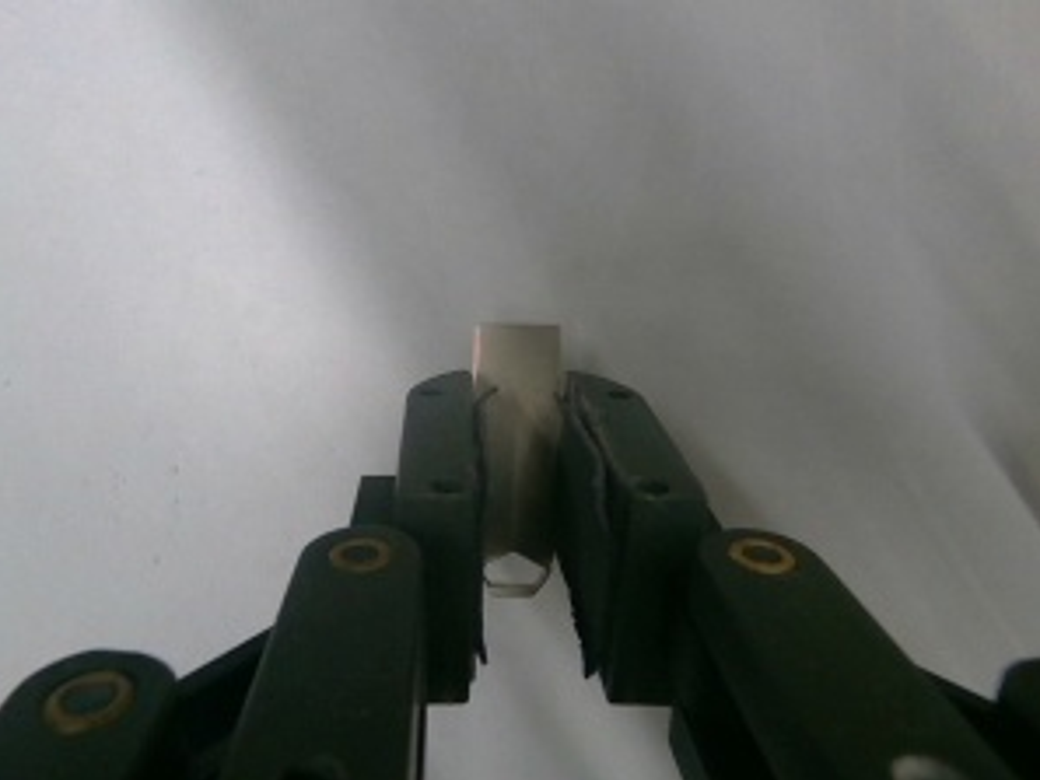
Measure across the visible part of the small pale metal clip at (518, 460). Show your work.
Actual size: about 3.7 cm
Opposite edges: (518, 323), (518, 596)
Size in pixels = 596 - 323 = 273 px
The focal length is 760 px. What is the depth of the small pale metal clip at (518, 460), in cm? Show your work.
Depth = focal length * actual size / size in pixels = 760 * 3.7 / 273 = 10.3 cm
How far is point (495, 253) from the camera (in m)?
0.130
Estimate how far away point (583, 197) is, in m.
0.131
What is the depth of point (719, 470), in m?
0.126
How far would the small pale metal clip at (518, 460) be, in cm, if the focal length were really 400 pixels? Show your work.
Depth = focal length * actual size / size in pixels = 400 * 3.7 / 273 = 5.4 cm
